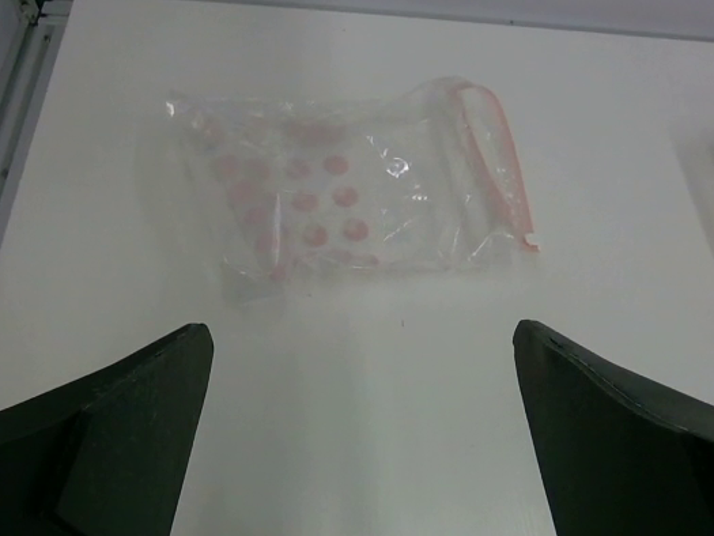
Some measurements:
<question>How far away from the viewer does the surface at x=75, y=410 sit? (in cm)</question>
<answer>approx. 8.3 cm</answer>
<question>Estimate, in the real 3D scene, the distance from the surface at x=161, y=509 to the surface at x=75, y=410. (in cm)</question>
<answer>approx. 4.3 cm</answer>
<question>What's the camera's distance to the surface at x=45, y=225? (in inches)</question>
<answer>approx. 18.8 in</answer>
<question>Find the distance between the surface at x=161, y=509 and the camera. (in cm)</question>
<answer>approx. 11.4 cm</answer>
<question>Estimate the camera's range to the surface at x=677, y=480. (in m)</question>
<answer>approx. 0.071 m</answer>
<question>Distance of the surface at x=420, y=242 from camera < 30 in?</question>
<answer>yep</answer>
